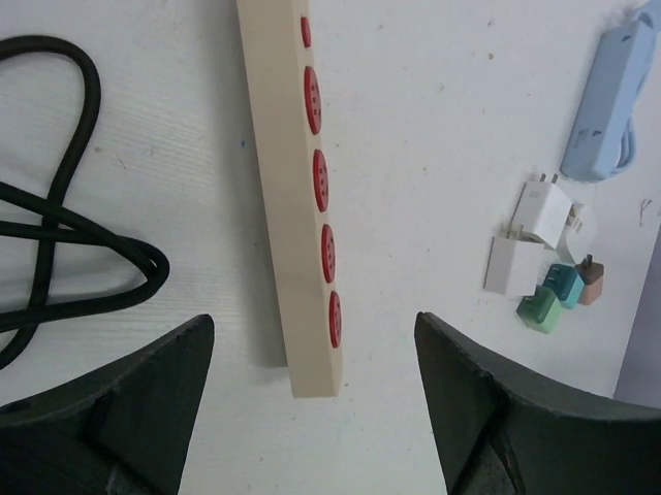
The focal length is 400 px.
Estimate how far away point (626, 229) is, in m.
0.607
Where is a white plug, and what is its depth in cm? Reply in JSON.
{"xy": [544, 205], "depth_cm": 39.9}
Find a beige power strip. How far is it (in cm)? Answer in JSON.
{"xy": [285, 98], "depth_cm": 21.0}
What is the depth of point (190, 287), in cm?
24.3
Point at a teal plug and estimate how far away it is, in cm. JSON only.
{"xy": [563, 281], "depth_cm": 46.9}
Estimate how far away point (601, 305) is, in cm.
60.7
